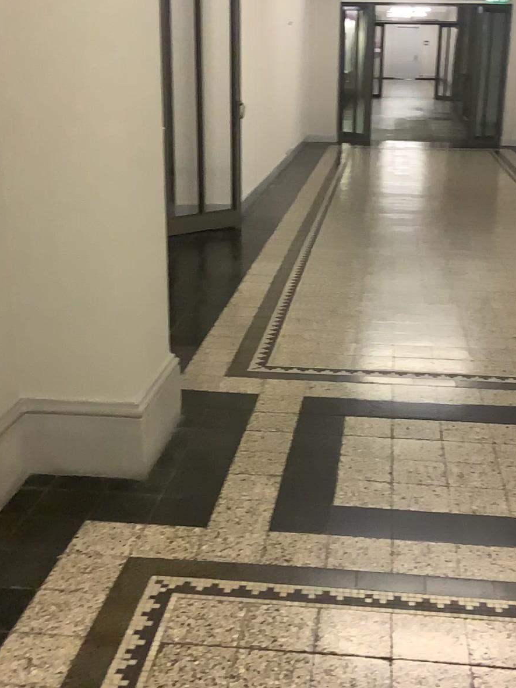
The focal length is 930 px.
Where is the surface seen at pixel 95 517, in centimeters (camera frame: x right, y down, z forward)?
(-53, 57, 312)

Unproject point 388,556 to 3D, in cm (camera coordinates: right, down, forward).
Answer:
(41, 66, 289)

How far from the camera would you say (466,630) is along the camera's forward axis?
8.26 feet

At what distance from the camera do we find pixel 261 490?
3301 millimetres

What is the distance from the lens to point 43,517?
3.11 meters

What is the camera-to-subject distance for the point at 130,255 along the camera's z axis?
3.19 metres

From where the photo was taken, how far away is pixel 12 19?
9.73 feet

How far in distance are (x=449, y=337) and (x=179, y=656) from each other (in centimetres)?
285

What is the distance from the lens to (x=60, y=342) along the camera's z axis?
3.35 m

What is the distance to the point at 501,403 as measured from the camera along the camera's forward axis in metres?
4.05

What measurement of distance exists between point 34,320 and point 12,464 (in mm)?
501

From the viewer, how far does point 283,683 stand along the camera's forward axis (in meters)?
2.31

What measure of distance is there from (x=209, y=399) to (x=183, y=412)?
18cm

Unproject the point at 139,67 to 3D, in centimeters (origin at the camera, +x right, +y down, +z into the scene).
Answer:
(-39, -90, 302)

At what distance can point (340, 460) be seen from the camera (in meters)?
3.54
